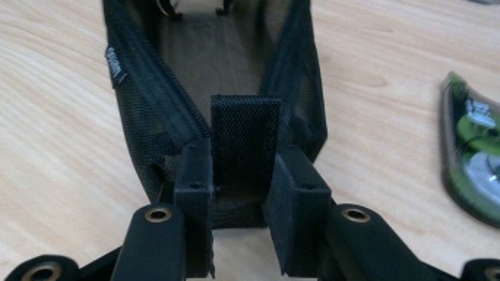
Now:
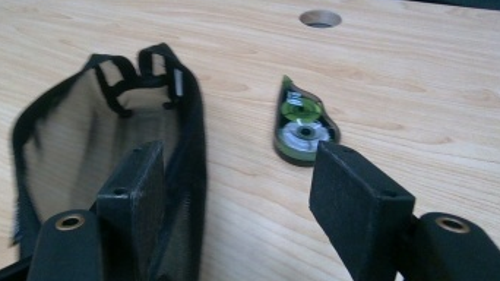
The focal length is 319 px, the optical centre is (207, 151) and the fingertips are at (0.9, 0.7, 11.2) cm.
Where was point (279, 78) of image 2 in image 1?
[438, 74]
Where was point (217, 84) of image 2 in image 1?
[339, 70]
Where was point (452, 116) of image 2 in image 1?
out of view
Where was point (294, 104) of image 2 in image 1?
[480, 123]
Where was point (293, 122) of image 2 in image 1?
[482, 153]
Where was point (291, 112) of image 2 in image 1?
[479, 135]
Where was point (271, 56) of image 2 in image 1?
[415, 39]
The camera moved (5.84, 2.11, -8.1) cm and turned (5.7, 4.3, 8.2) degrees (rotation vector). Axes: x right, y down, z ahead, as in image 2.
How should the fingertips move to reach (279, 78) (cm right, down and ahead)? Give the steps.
Match in image 1: (438, 74)
Lens distortion: small
Corrected for the turn = (438, 74) rotated by (-5.7, -4.3, -8.2) degrees = (389, 82)
Disparity in x = 389 − 279 = 110 px
Pixels from centre = 389 − 207 = 182 px
Depth = (focal length × move right − pixels from centre × move ahead) ÷ disparity = (319 × 5.84 − 182 × (-8.1)) ÷ 110 = (1862.96 − (-1474.2)) ÷ 110 = 3337.16 ÷ 110 = 30.3 cm
Right of the camera ≈ 7.0 cm
Down from the camera ≈ -7.0 cm
Offset = (right, down, depth) − fingertips = (7.0, -7.0, 30.3) − (0.9, 0.7, 11.2) = (6.1, -7.7, 19.1) cm
If I closed now, would that point be between the fingertips? no
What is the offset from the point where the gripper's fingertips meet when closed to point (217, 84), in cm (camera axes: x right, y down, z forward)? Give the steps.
Match in image 1: (339, 70)
Lens distortion: small
Corrected for the turn = (339, 70) rotated by (-5.7, -4.3, -8.2) degrees = (299, 89)
Disparity in x = 299 − 217 = 82 px
Pixels from centre = 299 − 207 = 92 px
Depth = (focal length × move right − pixels from centre × move ahead) ÷ disparity = (319 × 5.84 − 92 × (-8.1)) ÷ 82 = (1862.96 − (-745.2)) ÷ 82 = 2608.16 ÷ 82 = 31.8 cm
Right of the camera = (x − centre x) × depth ÷ focal length = (217 − 207) × 31.8 ÷ 319 = 1.0 cm
Down from the camera = (y − centre y) × depth ÷ focal length = (84 − 151) × 31.8 ÷ 319 = -6.7 cm
Offset = (right, down, depth) − fingertips = (1.0, -6.7, 31.8) − (0.9, 0.7, 11.2) = (0.1, -7.4, 20.6) cm
If I closed now, would that point be between the fingertips? no
